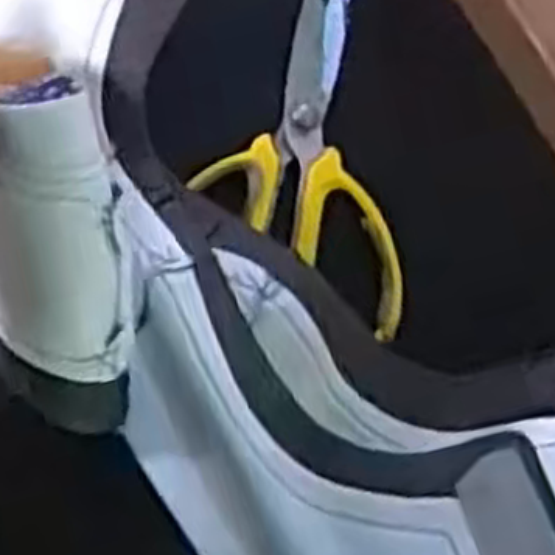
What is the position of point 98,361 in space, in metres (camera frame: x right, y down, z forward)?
(-0.062, 0.029, 0.400)

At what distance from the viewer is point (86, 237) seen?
0.377m

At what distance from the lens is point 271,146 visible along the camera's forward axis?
1.605 feet

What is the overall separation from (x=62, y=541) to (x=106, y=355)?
10.3 cm

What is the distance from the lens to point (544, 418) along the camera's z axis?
476 mm

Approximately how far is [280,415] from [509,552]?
0.089 m

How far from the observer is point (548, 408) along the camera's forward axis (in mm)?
476

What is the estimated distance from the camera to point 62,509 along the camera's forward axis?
0.463 metres

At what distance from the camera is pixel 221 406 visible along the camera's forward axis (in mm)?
431

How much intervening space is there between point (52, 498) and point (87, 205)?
14.6 cm

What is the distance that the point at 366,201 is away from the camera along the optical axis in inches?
19.40

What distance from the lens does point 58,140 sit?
0.363 metres

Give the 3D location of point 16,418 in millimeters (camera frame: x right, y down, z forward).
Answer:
(-104, 57, 462)

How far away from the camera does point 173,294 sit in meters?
0.439

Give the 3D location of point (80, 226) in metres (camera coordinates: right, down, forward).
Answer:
(-0.064, -0.017, 0.376)
